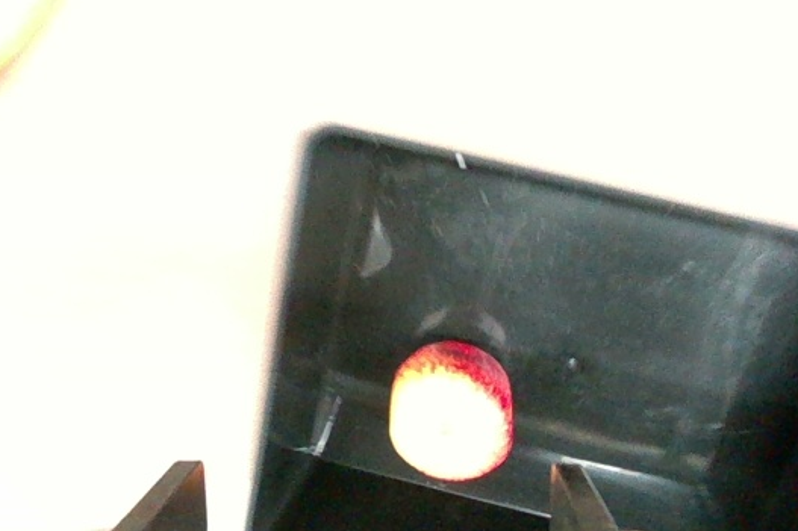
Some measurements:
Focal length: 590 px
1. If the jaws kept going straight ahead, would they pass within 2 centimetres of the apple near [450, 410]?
no
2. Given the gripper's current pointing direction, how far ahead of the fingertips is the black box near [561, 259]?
18.6 centimetres
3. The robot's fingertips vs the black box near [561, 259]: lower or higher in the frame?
lower
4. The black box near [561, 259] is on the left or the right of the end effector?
right
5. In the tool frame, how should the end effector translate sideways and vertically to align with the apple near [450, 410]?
right: 2.8 centimetres, down: 2.3 centimetres
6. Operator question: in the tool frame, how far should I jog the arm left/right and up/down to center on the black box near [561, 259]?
right: 9.5 centimetres, up: 5.4 centimetres
